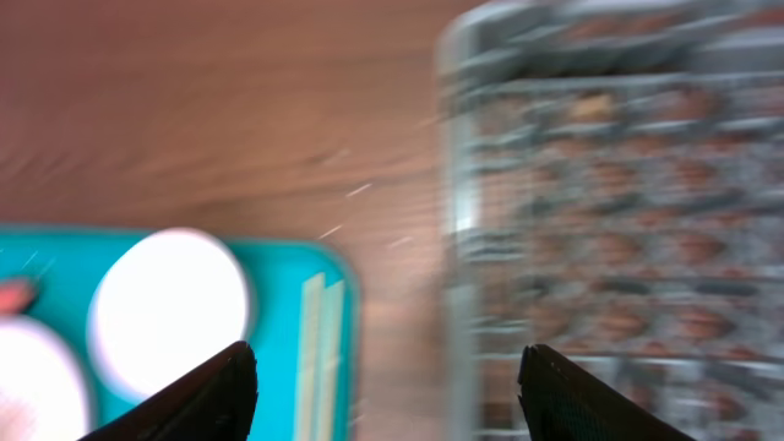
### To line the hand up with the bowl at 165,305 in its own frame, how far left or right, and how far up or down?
left: 16.8 centimeters and down: 11.1 centimeters

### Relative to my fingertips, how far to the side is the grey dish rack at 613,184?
right: 17.1 centimeters

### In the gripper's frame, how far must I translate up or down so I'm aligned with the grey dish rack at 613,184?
down: 3.0 centimeters

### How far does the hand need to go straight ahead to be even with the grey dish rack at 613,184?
about 21.6 centimeters

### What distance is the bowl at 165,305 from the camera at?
about 29.7 centimeters

